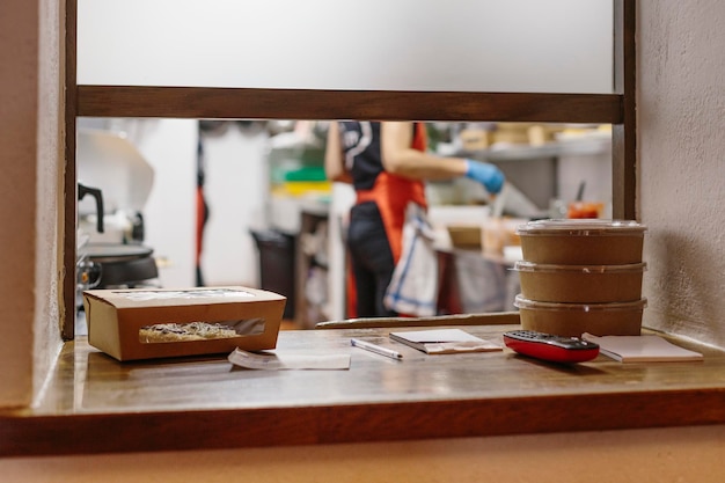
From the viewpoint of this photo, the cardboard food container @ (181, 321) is 1.3m away.
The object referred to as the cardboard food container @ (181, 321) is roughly 0.2m long.
